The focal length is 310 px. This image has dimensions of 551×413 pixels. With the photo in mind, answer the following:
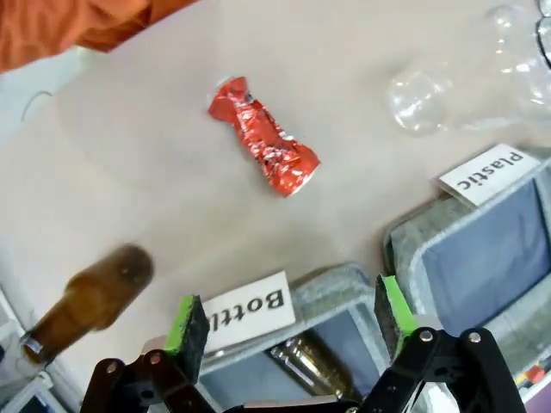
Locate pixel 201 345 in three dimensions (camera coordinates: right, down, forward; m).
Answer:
(-0.032, 0.059, 0.126)

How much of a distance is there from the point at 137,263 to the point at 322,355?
237mm

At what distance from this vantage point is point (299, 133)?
12.68 inches

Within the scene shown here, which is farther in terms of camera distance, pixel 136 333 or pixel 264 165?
pixel 136 333

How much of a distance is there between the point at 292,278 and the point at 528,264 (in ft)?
1.154

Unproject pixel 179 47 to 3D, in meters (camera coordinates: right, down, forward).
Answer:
(-0.108, -0.184, 0.307)

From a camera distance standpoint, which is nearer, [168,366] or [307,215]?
[168,366]

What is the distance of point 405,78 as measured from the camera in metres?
0.316

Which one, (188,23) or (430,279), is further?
(430,279)

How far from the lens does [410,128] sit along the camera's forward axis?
32.4cm

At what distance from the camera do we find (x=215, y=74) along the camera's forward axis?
312 mm

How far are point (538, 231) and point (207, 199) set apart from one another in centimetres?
45.8

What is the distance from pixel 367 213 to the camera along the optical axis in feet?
1.096

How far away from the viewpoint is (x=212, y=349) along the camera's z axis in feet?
0.886

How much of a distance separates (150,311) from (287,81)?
0.308 metres

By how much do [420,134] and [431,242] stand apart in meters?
0.139

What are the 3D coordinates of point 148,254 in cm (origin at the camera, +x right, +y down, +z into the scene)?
(-14.4, 4.9, 33.3)

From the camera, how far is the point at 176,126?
0.317 meters

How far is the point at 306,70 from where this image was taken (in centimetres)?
31.4

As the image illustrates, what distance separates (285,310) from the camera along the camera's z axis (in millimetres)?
282

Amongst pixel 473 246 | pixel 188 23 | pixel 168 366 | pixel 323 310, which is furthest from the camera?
pixel 473 246

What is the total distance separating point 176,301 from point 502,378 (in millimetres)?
336

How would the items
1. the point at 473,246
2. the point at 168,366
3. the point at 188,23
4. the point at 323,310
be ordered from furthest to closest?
the point at 473,246 > the point at 188,23 > the point at 323,310 > the point at 168,366
